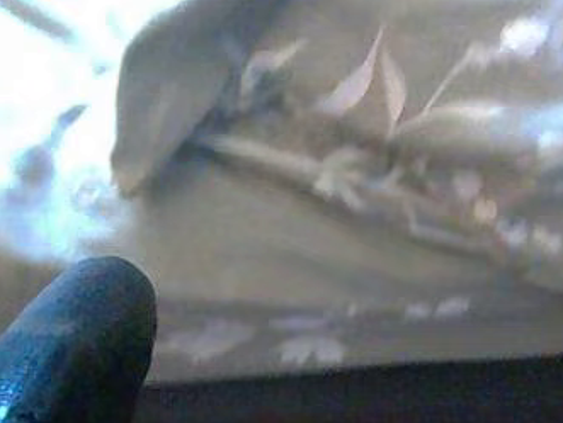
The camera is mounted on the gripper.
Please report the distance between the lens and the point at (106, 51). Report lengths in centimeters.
Approx. 38.6 centimeters
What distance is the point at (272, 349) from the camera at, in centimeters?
Approx. 43.0 centimeters
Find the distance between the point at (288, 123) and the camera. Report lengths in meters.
Approx. 0.330 meters
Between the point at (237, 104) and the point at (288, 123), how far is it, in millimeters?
Approx. 26 millimeters
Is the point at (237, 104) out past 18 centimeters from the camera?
Yes
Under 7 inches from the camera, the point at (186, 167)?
No
